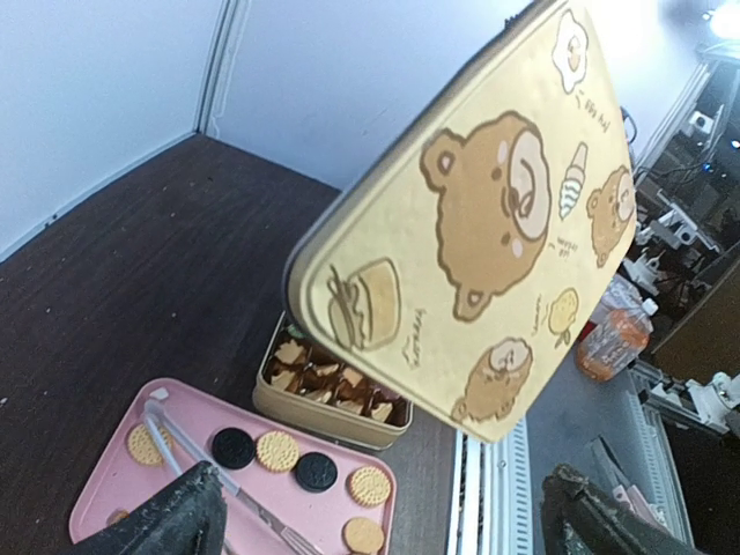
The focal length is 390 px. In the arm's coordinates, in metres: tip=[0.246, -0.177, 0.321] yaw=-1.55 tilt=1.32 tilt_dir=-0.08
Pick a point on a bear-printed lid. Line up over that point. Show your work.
Bear-printed lid: pixel (453, 276)
Where the gripper would land: below the image
Gap right in the image ≈ 0.014 m
Gap up in the image ≈ 0.065 m
Image right, in the arm's axes = (cos(yaw), sin(yaw)) = (cos(-1.55), sin(-1.55)) = (0.021, -1.000)
Image up, in the arm's axes = (-sin(yaw), cos(yaw)) = (1.000, 0.021)
Move = gap right × image right + gap up × image up = 0.014 × (0.021, -1.000) + 0.065 × (1.000, 0.021) = (0.065, -0.013) m
New position = tip + move = (0.246, -0.177) + (0.065, -0.013) = (0.311, -0.190) m
Distance to move = √(0.065² + (-0.013)²) = 0.066 m
Lined up to begin with (within 0.02 m)? 0.066 ≥ 0.02, so no
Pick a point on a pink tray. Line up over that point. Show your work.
Pink tray: pixel (119, 485)
Where the gripper would land: below the image
Gap right in the image ≈ -0.161 m
Gap up in the image ≈ 0.060 m
Image right, in the arm's axes = (cos(yaw), sin(yaw)) = (cos(-1.55), sin(-1.55)) = (0.021, -1.000)
Image up, in the arm's axes = (-sin(yaw), cos(yaw)) = (1.000, 0.021)
Move = gap right × image right + gap up × image up = -0.161 × (0.021, -1.000) + 0.060 × (1.000, 0.021) = (0.057, 0.162) m
New position = tip + move = (0.246, -0.177) + (0.057, 0.162) = (0.303, -0.015) m
Distance to move = √(0.057² + 0.162²) = 0.172 m
Lined up to begin with (within 0.02 m)? 0.172 ≥ 0.02, so no
